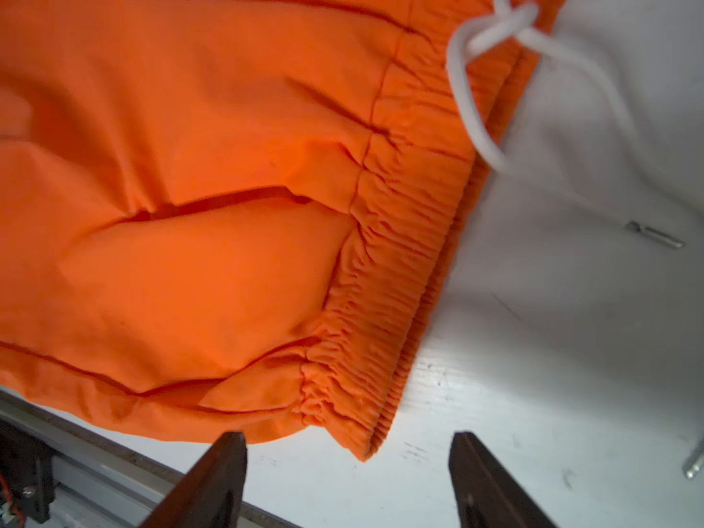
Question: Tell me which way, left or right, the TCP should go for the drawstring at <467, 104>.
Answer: Right

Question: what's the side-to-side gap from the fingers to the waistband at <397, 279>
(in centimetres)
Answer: 2.2 cm right

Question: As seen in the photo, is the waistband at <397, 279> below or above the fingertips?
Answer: Above

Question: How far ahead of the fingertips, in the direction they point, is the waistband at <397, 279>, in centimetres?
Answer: 6.1 cm

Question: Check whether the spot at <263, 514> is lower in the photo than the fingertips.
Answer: Yes

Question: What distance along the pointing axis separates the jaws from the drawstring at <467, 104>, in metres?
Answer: 0.067 m

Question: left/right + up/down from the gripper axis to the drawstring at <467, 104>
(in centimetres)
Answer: 4.4 cm right and 8.4 cm up

